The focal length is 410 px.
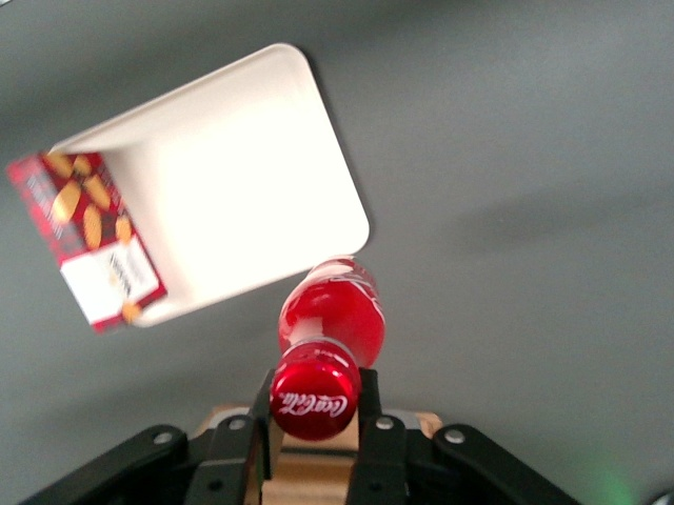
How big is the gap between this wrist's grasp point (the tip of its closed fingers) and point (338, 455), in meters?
0.38

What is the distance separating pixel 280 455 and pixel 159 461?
43.9cm

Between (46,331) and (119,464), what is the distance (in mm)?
607

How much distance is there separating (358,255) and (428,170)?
13.3 centimetres

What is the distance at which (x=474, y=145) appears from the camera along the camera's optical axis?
0.47 m

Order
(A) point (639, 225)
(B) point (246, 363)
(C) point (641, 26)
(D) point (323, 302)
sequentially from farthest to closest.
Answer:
(B) point (246, 363), (A) point (639, 225), (C) point (641, 26), (D) point (323, 302)

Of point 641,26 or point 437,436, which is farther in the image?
point 641,26

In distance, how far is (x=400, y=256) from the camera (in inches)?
20.09

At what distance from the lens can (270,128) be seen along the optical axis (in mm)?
475

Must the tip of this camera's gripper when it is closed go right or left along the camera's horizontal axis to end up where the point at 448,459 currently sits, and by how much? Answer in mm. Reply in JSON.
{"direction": "right", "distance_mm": 35}

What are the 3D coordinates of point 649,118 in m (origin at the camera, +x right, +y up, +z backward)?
(0.343, 0.150, -0.448)

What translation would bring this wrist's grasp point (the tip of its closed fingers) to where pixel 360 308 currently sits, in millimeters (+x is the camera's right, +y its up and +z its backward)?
(18, 29, -25)

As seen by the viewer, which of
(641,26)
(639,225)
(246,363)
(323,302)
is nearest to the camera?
(323,302)

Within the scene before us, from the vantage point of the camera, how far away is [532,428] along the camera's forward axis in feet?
1.85

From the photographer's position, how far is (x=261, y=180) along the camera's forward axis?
0.49 metres

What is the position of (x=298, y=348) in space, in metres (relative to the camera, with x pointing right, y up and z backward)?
(-0.014, -0.031, -0.130)

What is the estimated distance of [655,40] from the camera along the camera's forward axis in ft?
1.40

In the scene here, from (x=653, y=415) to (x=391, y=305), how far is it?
1.282 feet

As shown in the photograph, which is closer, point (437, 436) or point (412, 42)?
point (437, 436)

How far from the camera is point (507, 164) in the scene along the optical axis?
1.549 ft

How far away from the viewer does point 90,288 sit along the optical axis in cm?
44.0

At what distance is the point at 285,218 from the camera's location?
0.50 metres

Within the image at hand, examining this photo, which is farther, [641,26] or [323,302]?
[641,26]

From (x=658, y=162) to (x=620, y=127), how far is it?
0.202 ft

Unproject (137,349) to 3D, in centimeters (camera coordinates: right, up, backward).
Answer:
(-29.0, -13.7, -57.2)

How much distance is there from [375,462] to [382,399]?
0.51 m

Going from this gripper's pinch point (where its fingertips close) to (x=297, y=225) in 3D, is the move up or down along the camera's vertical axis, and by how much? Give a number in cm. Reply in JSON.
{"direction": "up", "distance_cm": 8.7}
